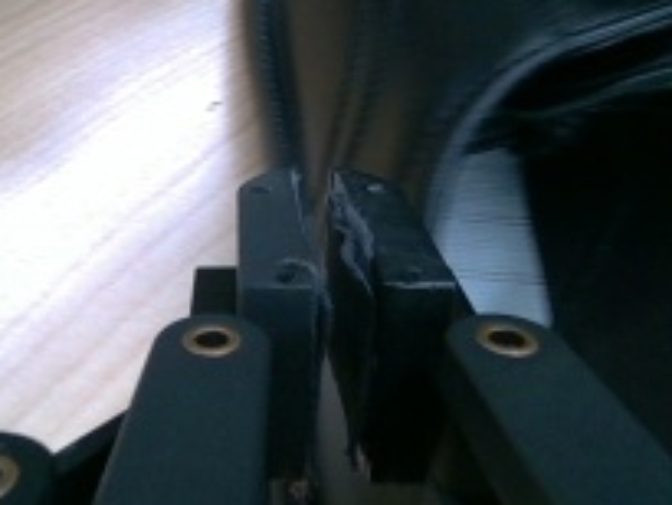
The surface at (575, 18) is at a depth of 10.9 cm.
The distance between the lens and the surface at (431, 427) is 8.7 cm.
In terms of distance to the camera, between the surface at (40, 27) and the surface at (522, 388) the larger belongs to the surface at (40, 27).
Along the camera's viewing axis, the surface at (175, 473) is 5.7 cm out.
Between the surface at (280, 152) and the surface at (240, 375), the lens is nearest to the surface at (240, 375).
